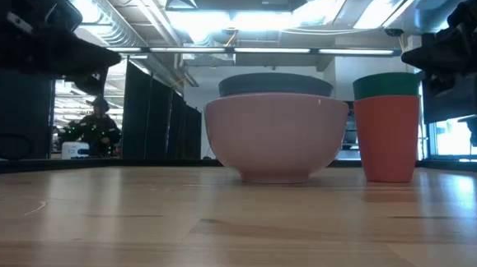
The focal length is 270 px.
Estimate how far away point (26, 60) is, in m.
0.34
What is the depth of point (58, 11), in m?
0.37
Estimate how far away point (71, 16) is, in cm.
38.8
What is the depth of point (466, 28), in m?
0.41
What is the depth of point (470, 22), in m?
0.40
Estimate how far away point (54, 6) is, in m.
0.36
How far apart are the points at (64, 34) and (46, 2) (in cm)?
5.7
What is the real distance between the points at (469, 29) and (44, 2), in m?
0.60
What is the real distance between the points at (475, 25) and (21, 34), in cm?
59.9
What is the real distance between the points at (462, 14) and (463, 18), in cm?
0.6
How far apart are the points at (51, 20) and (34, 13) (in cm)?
1.9
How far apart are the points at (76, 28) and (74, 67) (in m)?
0.10
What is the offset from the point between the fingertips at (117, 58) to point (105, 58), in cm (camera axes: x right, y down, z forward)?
-1.1, 0.2, -0.7
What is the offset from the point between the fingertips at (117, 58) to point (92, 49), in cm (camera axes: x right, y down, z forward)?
-2.8, -0.9, -0.9
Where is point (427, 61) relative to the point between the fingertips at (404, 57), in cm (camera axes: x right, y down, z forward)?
2.3, 1.0, -1.8
